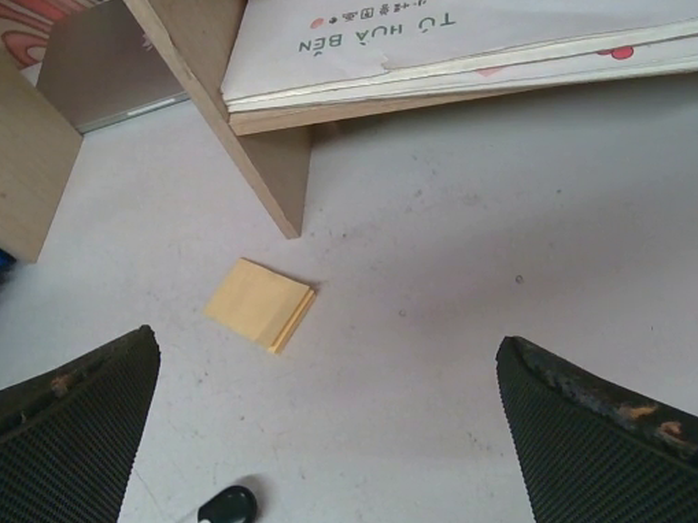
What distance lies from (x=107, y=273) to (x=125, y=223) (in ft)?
0.162

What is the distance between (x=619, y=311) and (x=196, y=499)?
0.923ft

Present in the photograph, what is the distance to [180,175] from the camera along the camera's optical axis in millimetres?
480

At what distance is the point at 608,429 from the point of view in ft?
0.300

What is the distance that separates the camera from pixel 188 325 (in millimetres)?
398

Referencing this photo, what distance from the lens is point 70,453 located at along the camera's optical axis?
0.322ft

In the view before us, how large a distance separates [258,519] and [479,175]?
0.273 metres

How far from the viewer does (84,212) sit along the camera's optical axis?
49.1 cm

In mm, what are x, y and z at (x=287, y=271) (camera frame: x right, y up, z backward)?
(-45, -8, -398)

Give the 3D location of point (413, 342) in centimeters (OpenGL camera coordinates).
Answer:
(4.1, -5.2, -34.5)

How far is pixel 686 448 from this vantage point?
0.075m

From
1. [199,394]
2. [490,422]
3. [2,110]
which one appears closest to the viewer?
[490,422]

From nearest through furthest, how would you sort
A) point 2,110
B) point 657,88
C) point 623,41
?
point 623,41, point 657,88, point 2,110

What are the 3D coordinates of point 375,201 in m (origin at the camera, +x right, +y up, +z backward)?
(0.019, 0.044, -0.409)

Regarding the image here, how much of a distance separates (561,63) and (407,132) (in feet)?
0.614

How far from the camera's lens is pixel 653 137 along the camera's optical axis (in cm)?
37.4

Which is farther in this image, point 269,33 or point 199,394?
point 199,394

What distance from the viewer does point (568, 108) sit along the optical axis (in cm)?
40.4

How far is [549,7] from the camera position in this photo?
26.3 centimetres

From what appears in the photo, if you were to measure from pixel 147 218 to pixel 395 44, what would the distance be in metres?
0.280

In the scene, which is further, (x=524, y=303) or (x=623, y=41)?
(x=524, y=303)

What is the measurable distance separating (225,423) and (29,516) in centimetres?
27.6

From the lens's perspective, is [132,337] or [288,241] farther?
[288,241]
